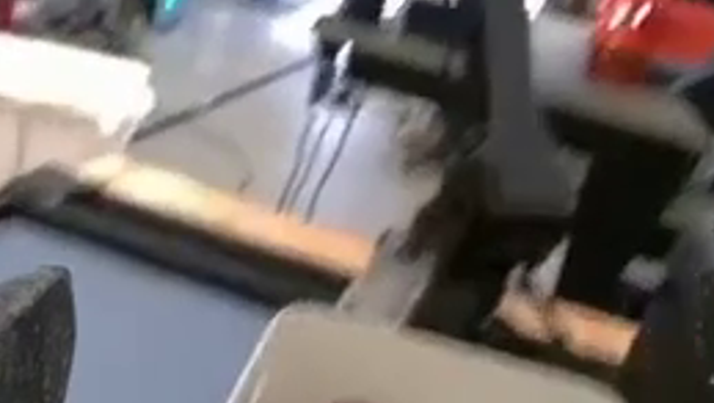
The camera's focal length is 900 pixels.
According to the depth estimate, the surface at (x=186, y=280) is 68.7 cm from the camera.
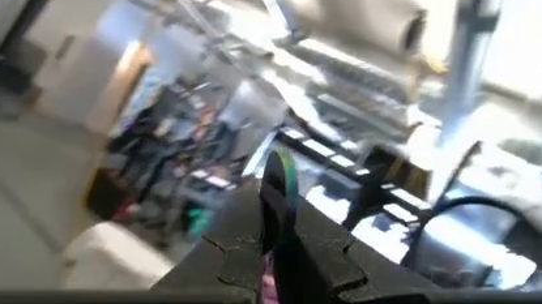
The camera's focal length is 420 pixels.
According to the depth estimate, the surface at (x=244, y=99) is 548.6 cm from the camera.
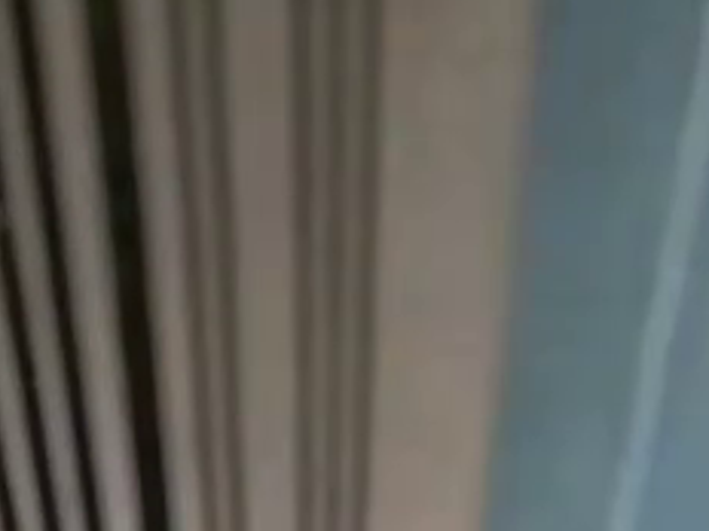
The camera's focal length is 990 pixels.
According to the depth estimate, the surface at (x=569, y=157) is 5.0 cm from the camera.
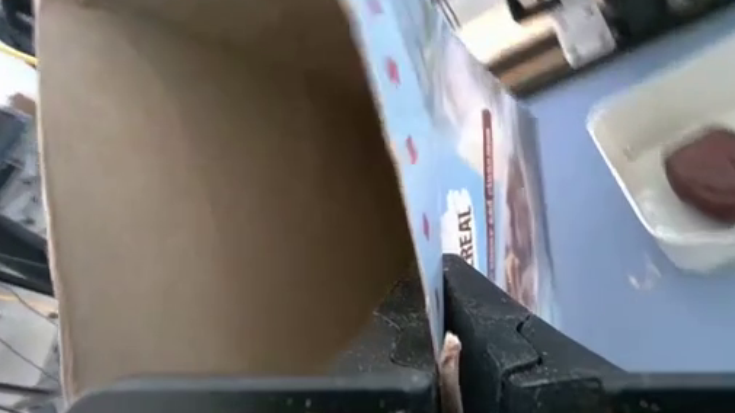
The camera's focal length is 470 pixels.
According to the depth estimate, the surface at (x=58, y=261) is 10.4 cm from the camera.
